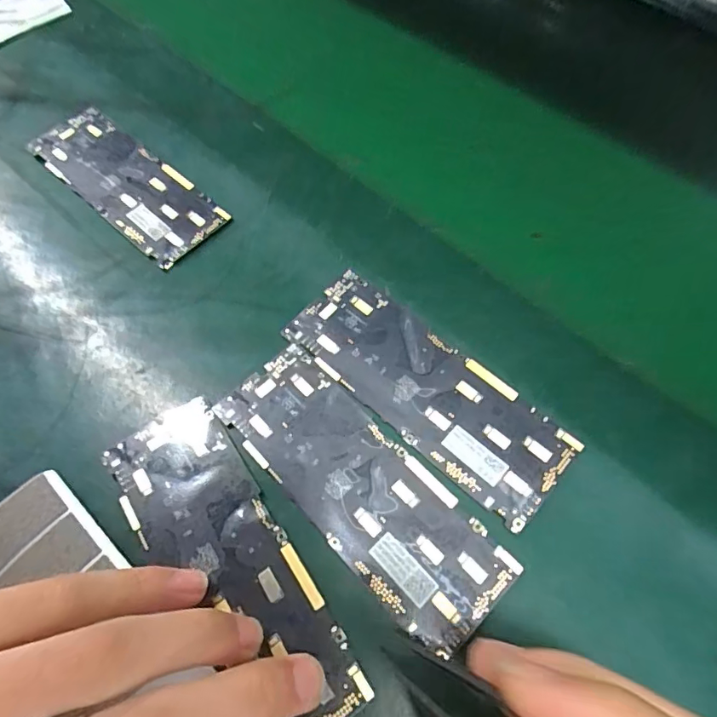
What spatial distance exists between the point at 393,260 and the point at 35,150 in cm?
21.2

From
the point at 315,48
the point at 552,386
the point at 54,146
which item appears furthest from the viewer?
the point at 315,48

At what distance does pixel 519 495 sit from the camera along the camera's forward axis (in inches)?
7.21

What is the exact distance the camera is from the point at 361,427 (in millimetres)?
197

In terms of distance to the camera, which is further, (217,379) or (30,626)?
(217,379)

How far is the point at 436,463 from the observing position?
191 mm

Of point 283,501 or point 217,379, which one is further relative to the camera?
point 217,379

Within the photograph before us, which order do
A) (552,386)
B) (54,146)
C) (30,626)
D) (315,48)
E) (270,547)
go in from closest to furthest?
(30,626)
(270,547)
(552,386)
(54,146)
(315,48)

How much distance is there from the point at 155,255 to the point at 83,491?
0.115 metres

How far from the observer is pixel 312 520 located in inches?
7.15

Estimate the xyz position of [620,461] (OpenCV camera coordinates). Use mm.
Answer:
(99, 39, 185)

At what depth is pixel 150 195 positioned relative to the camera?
25.6cm

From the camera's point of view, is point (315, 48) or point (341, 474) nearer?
point (341, 474)

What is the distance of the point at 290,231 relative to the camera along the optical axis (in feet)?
0.792

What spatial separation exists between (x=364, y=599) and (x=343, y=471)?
0.147ft

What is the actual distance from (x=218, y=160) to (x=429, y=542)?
217 millimetres

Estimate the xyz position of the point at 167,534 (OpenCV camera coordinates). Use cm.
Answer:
(-7.0, 6.4, 17.9)

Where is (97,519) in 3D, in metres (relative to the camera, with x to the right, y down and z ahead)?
(-0.096, 0.059, 0.181)

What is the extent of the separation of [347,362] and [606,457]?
10.8cm

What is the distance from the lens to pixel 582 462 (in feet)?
0.610

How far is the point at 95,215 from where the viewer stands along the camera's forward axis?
25.2 centimetres

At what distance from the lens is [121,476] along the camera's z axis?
0.618 feet

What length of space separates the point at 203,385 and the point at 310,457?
5.6 centimetres
